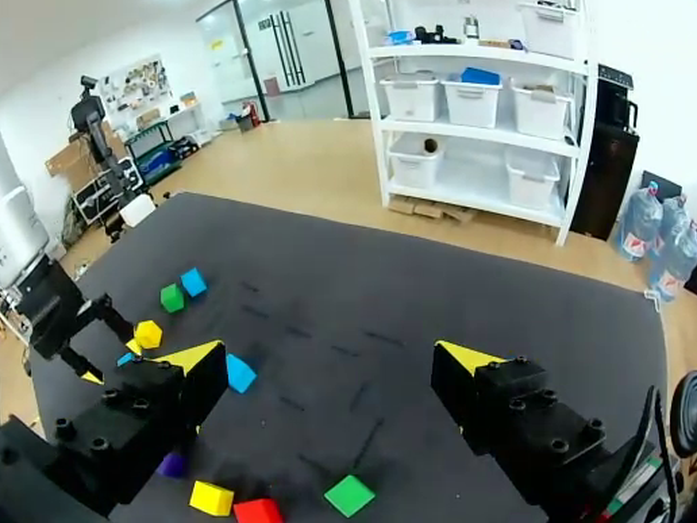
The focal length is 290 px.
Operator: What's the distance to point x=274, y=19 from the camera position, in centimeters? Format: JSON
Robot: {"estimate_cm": 256.9}
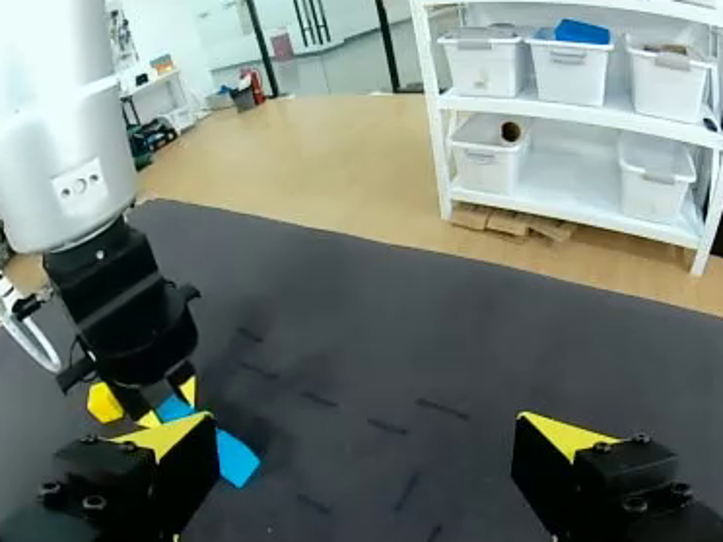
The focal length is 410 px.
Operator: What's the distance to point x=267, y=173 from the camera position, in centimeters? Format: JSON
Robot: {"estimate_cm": 259.7}
